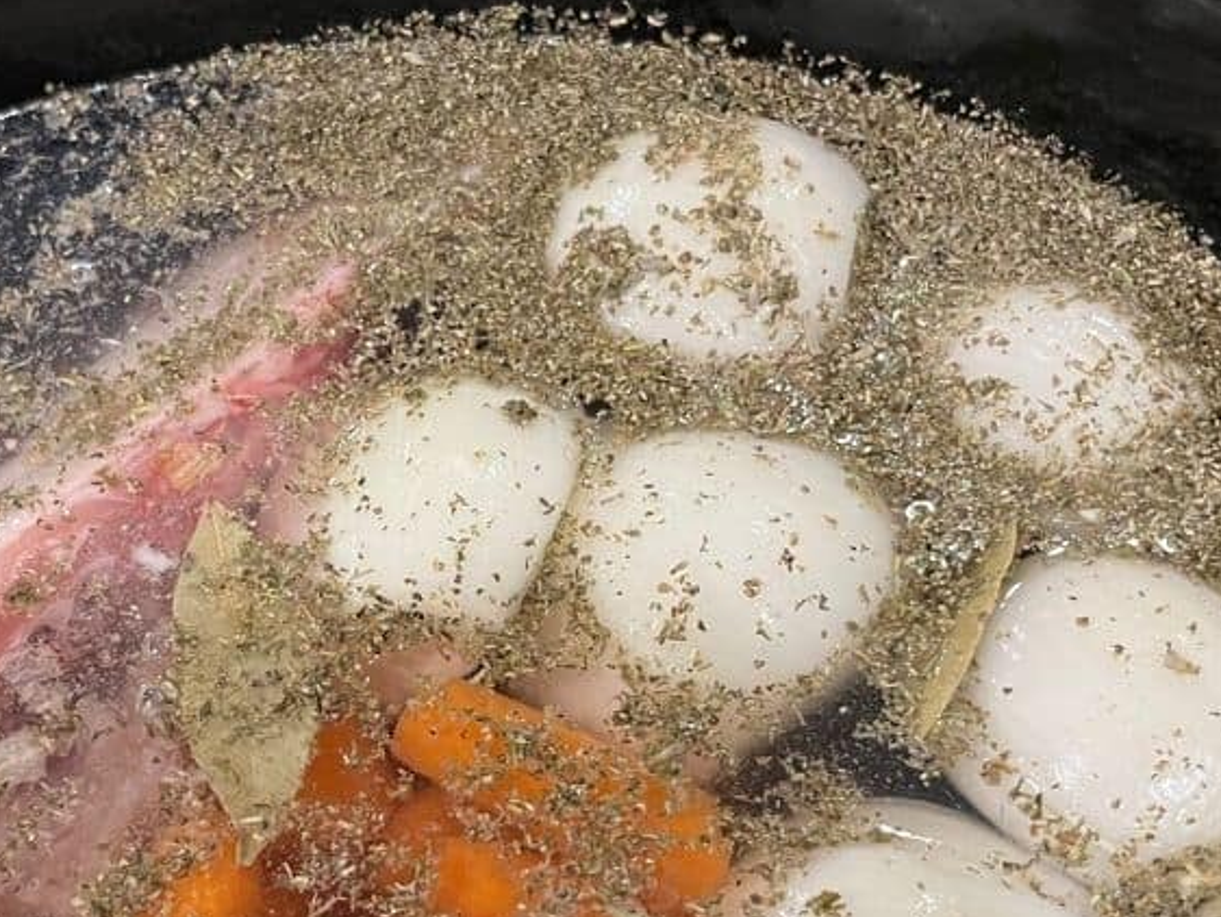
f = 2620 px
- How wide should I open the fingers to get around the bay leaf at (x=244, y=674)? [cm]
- 2.0 centimeters.
